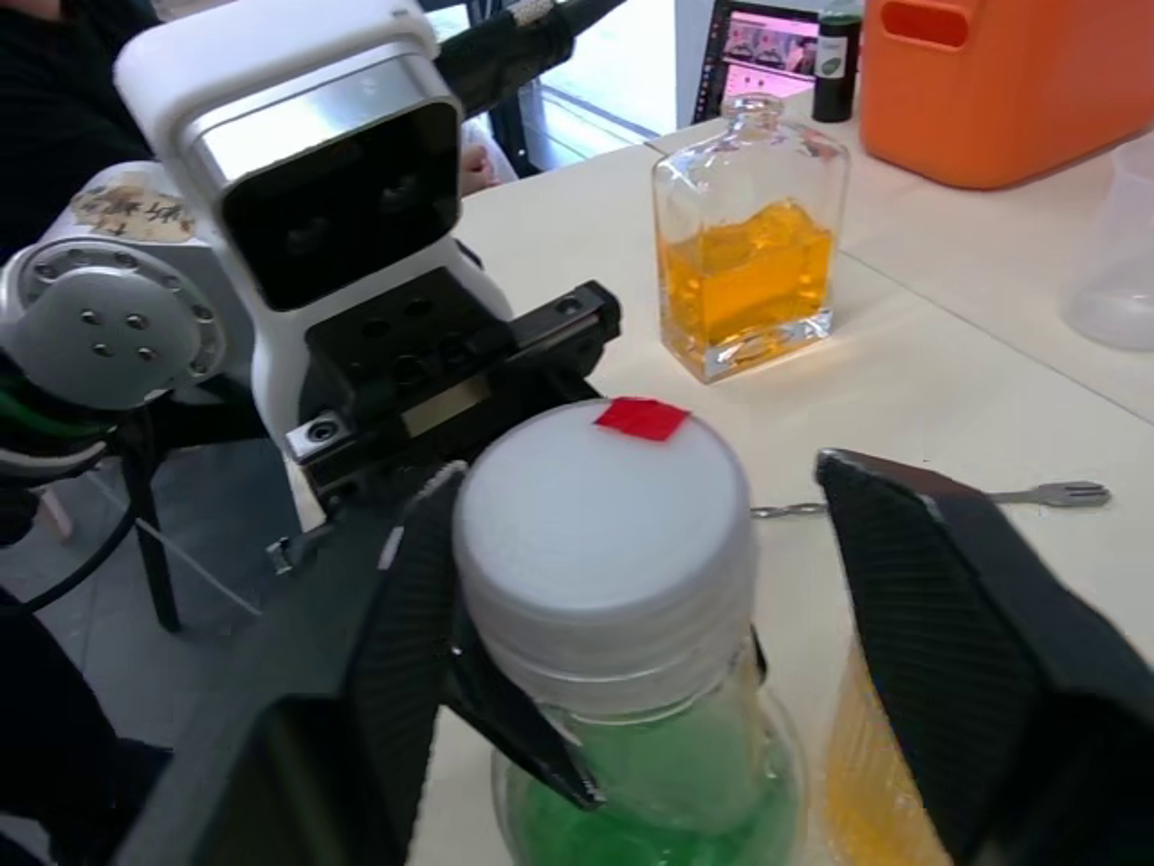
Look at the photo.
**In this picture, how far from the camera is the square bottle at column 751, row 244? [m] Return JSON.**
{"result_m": 0.378}

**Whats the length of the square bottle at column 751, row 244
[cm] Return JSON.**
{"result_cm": 14.7}

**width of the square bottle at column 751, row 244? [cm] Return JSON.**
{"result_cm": 10.2}

